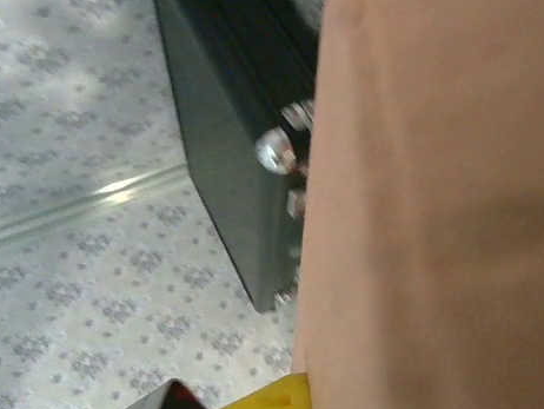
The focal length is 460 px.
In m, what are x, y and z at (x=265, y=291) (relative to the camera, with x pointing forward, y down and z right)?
(0.421, 0.080, -0.005)

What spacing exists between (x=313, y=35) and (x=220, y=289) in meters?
0.54

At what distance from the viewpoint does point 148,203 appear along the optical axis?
2.611 ft

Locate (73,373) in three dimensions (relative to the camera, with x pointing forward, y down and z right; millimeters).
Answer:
(689, 248, -290)

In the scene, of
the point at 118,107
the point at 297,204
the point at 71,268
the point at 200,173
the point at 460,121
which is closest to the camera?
the point at 460,121

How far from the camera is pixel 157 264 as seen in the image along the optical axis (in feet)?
2.49

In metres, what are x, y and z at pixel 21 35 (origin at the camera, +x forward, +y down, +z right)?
(0.458, -0.157, -0.233)

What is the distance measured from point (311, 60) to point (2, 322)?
0.66 metres

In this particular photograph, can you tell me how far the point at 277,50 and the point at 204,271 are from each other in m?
0.55

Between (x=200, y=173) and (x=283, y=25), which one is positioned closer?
(x=283, y=25)

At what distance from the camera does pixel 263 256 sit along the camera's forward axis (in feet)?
1.16

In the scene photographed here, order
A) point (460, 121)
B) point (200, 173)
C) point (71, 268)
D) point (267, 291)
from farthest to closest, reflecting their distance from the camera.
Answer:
point (71, 268)
point (200, 173)
point (267, 291)
point (460, 121)

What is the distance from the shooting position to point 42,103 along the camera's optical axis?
0.55 meters

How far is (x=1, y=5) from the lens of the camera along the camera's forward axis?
42.2 centimetres

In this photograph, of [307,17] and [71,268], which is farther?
[71,268]

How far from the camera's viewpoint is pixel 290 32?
0.28m

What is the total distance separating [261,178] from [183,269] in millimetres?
535

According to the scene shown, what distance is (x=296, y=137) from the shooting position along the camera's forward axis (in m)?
0.24

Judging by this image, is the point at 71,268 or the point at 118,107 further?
the point at 71,268

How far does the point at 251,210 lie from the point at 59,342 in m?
0.53

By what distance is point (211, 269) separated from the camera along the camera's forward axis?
767 mm

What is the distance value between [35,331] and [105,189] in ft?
0.78

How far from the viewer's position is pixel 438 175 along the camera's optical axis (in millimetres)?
98
